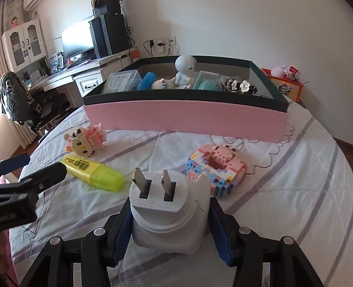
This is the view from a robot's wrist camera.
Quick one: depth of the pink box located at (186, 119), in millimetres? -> I'd say 189 mm.
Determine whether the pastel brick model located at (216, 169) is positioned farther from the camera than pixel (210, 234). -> Yes
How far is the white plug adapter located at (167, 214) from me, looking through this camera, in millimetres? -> About 77 mm from the camera.
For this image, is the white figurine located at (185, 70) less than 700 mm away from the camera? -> Yes
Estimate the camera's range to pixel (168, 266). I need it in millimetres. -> Approximately 87 mm.
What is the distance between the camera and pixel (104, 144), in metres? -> It's 0.197 m away.
